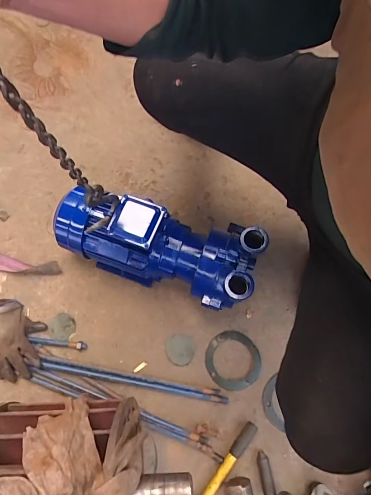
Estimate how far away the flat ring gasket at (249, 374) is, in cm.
85.4
